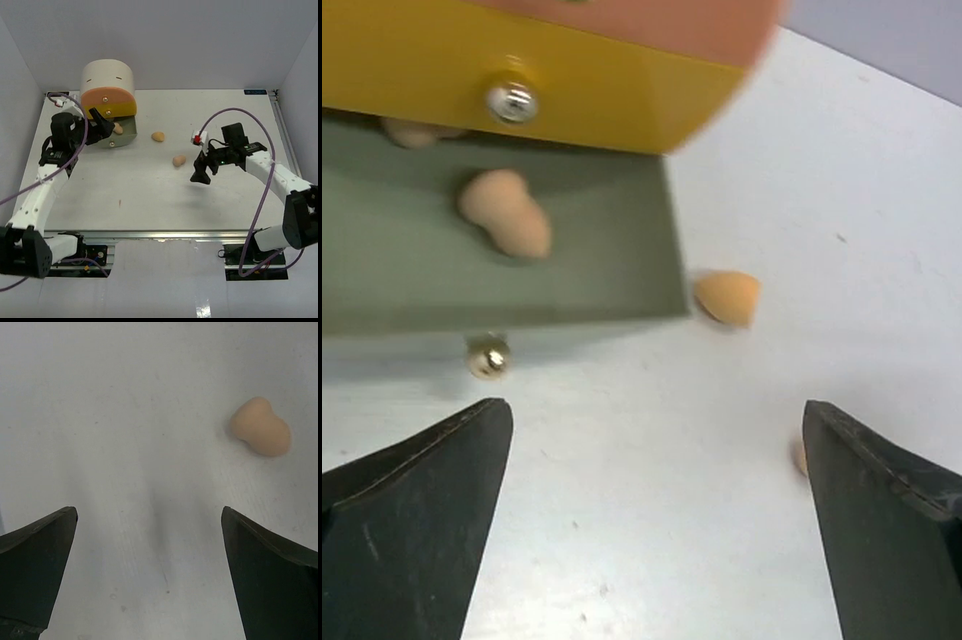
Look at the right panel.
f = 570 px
Query: Align with the green drawer at [338, 277]: left or right?
Result: left
Query: I need to center on the sponge at [507, 212]. Shift left or right?
Result: left
Query: find the forward offset of the green drawer at [338, 277] from the fingertips along the gripper's axis
Result: 13cm
Query: Forward gap along the gripper's pointing direction between gripper tips and the sponge at [507, 212]?
Result: 18cm
